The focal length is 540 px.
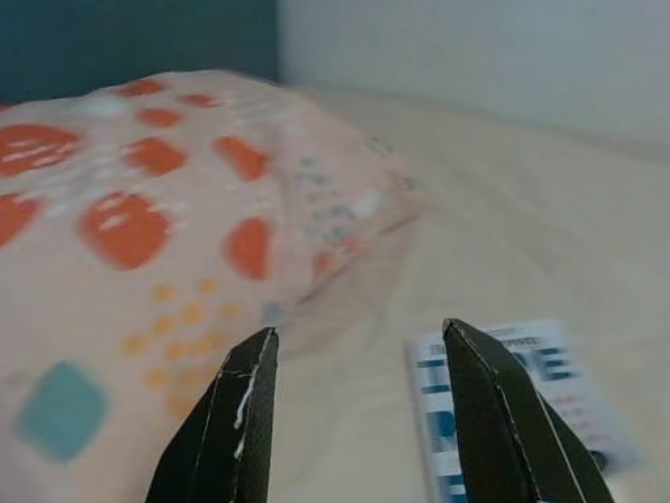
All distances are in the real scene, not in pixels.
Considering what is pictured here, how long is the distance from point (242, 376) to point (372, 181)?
0.547 m

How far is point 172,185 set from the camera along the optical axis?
1.472ft

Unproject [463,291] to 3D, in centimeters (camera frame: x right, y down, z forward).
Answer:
(14.3, 4.5, 60.1)

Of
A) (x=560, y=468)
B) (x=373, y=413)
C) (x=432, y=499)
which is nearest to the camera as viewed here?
(x=560, y=468)

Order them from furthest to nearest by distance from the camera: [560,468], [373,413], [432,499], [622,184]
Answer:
[622,184]
[373,413]
[432,499]
[560,468]

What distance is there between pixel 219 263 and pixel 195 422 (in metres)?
0.350

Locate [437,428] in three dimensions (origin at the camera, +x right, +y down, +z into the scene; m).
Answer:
(0.082, 0.143, 0.432)

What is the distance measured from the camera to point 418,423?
1.453 feet

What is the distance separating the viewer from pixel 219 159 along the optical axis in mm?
498

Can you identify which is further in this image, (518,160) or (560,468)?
(518,160)

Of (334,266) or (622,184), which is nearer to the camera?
(334,266)

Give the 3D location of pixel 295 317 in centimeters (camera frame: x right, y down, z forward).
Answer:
(-4.1, 6.7, 54.5)

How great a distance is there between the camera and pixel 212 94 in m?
0.610

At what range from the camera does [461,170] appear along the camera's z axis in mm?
814

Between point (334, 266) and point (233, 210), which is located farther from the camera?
point (334, 266)

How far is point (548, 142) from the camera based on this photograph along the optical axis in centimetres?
89.7

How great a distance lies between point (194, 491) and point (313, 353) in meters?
0.443

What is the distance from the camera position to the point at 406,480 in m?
0.402

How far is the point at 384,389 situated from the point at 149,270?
0.227 metres

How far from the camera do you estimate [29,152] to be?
1.376 ft

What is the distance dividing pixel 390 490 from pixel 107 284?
9.89 inches

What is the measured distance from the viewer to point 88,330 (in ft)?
1.121

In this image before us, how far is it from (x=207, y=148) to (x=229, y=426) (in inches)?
17.96
